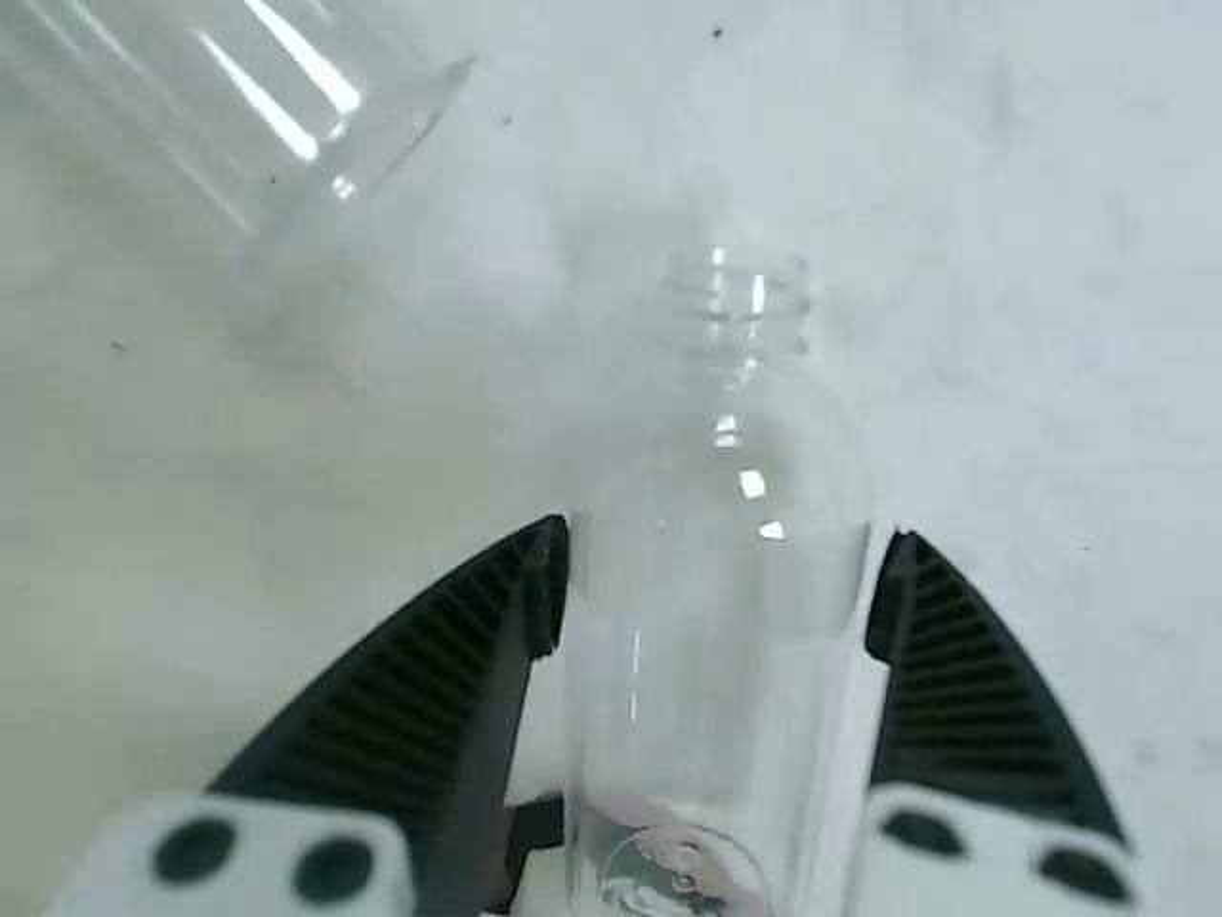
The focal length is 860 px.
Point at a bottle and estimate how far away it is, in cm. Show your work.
Position in the image: (728, 507)
Edges: (584, 569), (850, 612)
Apparent span = sqrt((850 - 584)^2 + (612 - 569)^2) = 269 px
Actual span ≈ 4.8 cm
Distance from the camera = focal length * actual span / apparent span = 860 * 4.8 / 269 = 15.3 cm
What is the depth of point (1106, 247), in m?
0.137
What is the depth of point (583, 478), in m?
0.149
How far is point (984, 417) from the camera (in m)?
0.147
